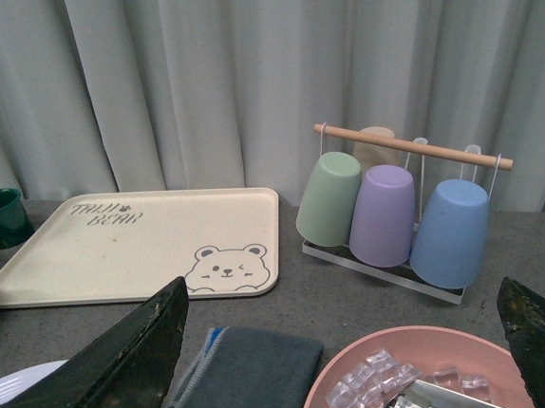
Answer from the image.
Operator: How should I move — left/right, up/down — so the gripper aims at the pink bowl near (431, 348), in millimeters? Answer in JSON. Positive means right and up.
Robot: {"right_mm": 100, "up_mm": -199}
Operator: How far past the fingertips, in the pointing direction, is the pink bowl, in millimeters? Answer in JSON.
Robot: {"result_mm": 139}
